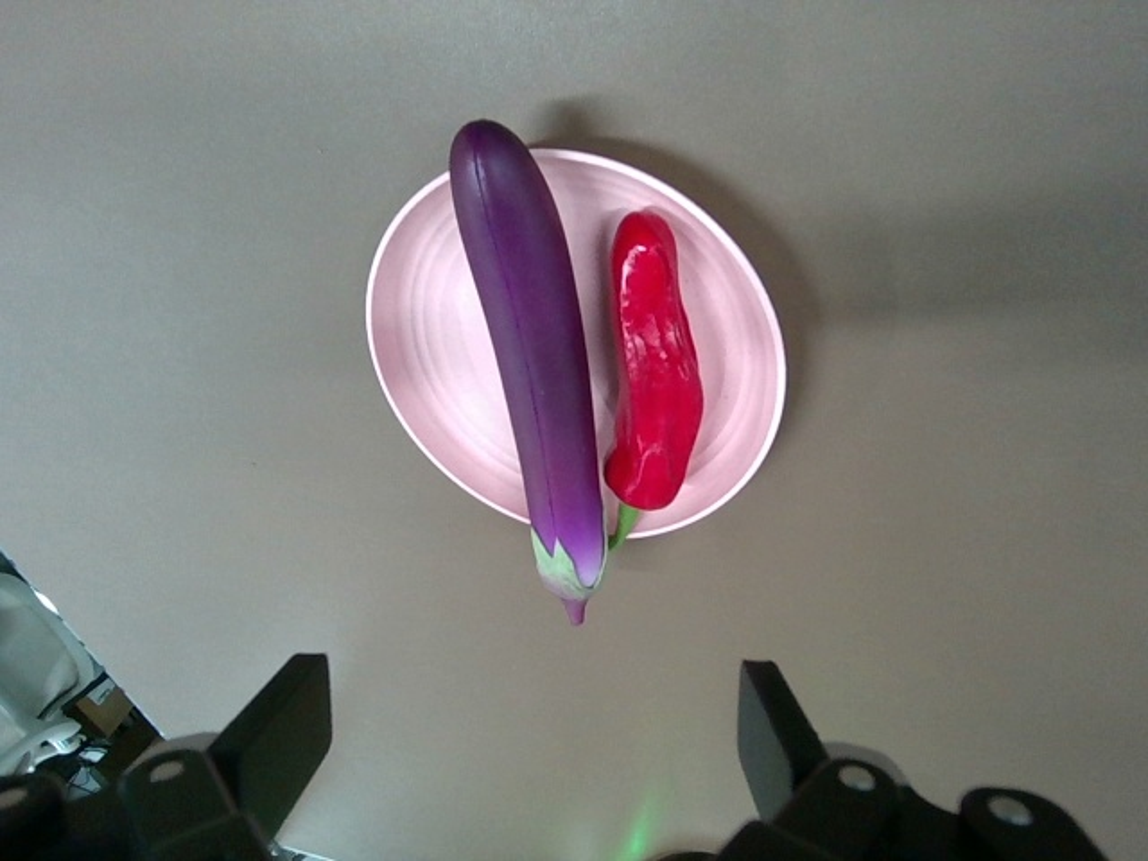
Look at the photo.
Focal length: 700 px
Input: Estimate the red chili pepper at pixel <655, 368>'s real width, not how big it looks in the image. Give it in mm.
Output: 33 mm
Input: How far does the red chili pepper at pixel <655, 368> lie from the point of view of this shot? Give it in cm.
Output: 28.2 cm
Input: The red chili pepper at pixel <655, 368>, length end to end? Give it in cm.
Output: 13.0 cm
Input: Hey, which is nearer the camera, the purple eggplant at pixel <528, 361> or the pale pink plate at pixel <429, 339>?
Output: The purple eggplant
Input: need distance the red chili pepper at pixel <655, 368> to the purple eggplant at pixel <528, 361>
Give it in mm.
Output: 51 mm
